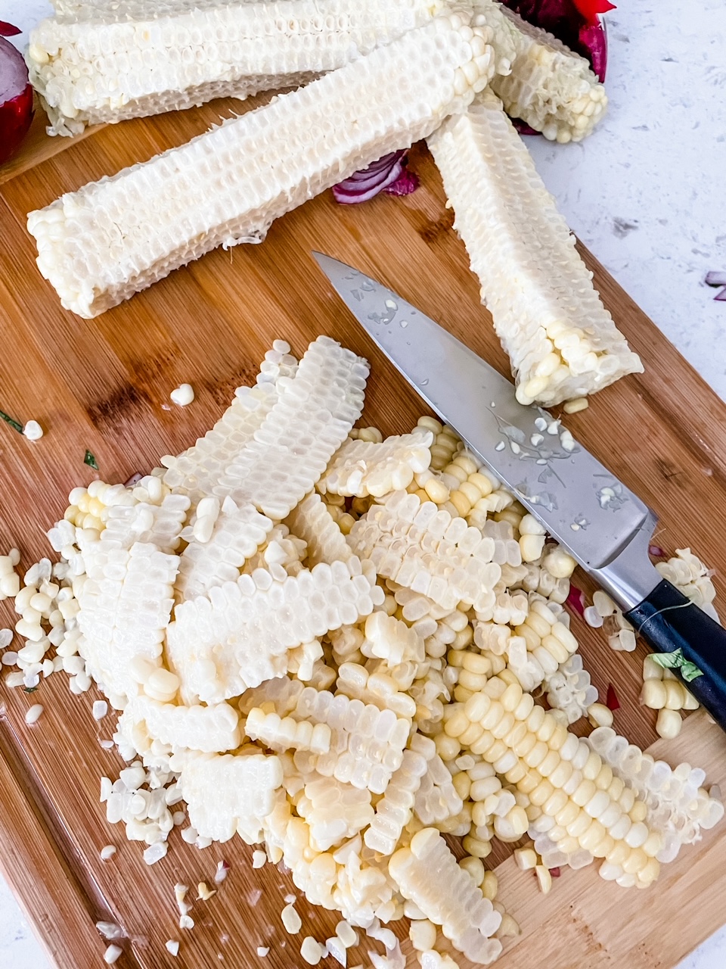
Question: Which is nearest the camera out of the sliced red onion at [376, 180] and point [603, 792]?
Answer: point [603, 792]

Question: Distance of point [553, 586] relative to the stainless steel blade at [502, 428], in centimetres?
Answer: around 5.5 cm

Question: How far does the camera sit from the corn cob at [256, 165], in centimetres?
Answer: around 38.3 cm

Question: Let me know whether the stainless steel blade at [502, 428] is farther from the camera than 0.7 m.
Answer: nope

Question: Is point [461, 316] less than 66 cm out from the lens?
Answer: yep

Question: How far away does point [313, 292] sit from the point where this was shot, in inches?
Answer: around 15.8 in

